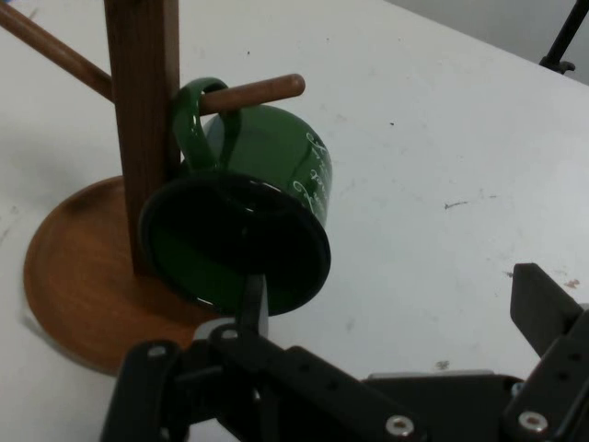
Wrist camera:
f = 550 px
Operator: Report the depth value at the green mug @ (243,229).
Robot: The camera is 32 centimeters from the green mug @ (243,229).
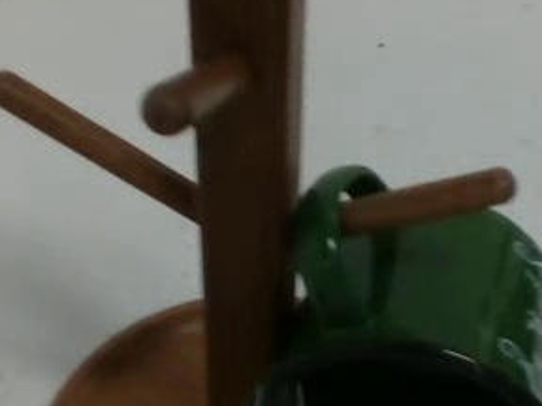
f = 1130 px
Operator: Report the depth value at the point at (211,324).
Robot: The camera is 32 centimeters from the point at (211,324).
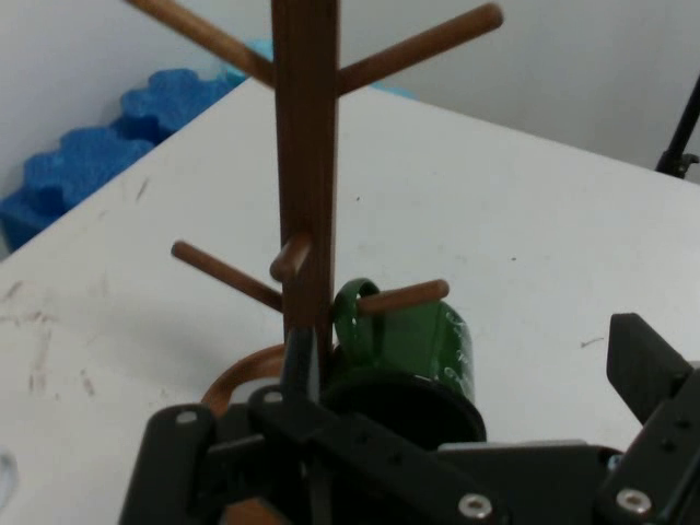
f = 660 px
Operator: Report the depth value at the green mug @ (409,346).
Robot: The camera is 33 centimeters from the green mug @ (409,346).
